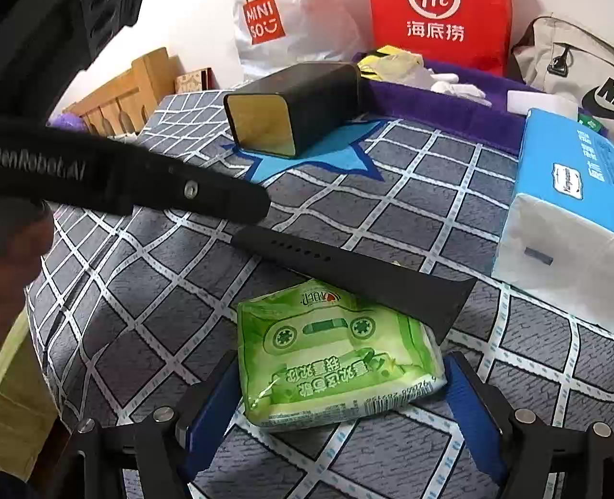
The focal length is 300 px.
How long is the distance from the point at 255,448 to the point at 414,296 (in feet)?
0.280

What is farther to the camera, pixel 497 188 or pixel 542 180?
pixel 497 188

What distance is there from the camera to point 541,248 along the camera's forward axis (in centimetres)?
10.1

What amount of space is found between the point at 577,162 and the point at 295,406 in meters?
0.178

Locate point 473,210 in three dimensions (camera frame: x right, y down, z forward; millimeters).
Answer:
(108, -28, 171)

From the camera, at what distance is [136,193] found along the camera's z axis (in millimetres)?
70

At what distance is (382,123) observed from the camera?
0.272 m

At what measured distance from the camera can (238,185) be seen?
0.369 feet

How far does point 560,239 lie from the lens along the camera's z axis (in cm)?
9.2

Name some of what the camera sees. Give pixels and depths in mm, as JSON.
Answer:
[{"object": "green pack", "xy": [333, 358], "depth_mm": 95}]

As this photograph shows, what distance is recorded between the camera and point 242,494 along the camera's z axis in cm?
8.1

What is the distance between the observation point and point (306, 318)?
0.356 feet

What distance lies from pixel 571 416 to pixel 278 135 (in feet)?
0.899

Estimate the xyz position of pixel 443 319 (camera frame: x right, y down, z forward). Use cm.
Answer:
(4.3, 2.2, 8.5)

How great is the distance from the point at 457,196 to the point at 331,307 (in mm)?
132

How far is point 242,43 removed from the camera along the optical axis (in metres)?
0.473

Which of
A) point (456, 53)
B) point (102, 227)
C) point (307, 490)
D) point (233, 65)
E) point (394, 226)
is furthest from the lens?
point (233, 65)

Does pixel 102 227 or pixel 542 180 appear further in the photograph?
pixel 102 227
